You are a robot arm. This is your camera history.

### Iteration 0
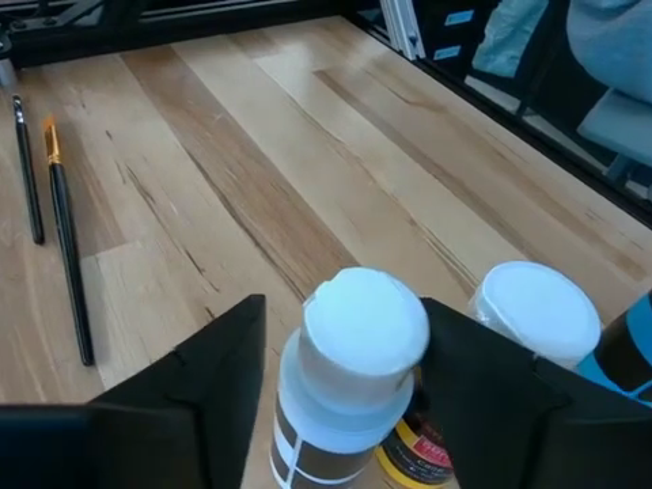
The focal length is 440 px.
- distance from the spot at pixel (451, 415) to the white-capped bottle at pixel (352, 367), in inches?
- 0.8in.

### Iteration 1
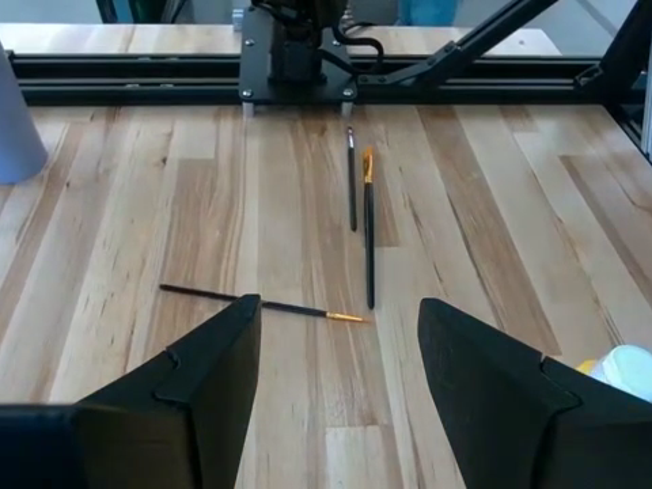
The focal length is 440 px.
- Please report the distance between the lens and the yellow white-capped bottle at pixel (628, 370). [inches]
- 8.3in.
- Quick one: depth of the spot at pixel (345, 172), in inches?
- 16.9in.
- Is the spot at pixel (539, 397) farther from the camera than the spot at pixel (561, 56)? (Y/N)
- N.
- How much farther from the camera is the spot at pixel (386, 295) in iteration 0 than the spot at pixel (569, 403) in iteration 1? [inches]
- 1.4in.

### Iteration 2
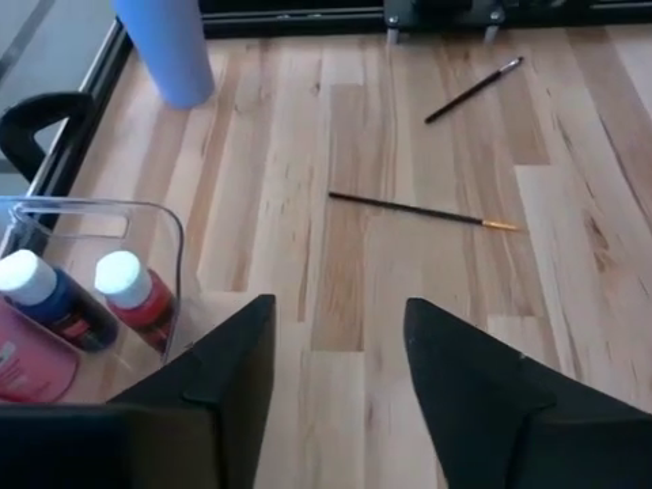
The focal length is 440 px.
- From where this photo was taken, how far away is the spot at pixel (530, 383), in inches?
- 2.6in.
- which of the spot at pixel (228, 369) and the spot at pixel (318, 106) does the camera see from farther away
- The spot at pixel (318, 106).

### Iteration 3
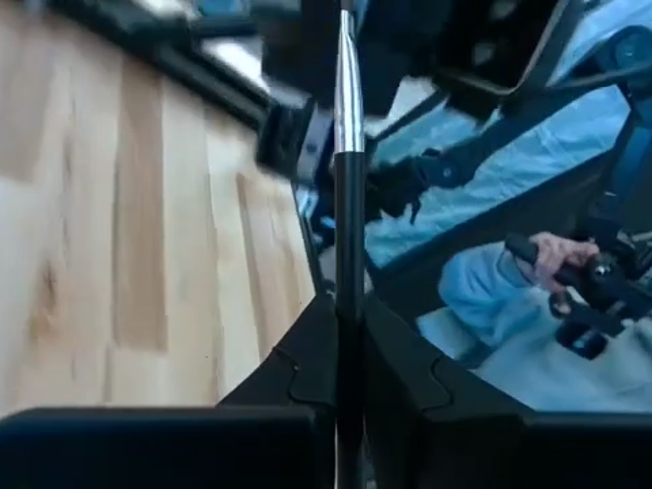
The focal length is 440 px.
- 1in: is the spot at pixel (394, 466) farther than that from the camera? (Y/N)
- Y.
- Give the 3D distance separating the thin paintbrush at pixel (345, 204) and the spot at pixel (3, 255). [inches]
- 9.7in.
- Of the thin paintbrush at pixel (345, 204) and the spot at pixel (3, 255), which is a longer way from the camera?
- The spot at pixel (3, 255).
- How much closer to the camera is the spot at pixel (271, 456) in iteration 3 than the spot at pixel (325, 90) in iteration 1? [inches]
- 17.2in.
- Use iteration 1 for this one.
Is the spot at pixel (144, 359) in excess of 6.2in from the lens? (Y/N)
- Y.
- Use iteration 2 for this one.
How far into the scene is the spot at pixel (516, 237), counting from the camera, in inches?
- 14.1in.
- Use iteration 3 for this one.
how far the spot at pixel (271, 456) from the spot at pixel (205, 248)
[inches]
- 14.2in.
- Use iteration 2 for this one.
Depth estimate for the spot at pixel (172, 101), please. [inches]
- 17.8in.
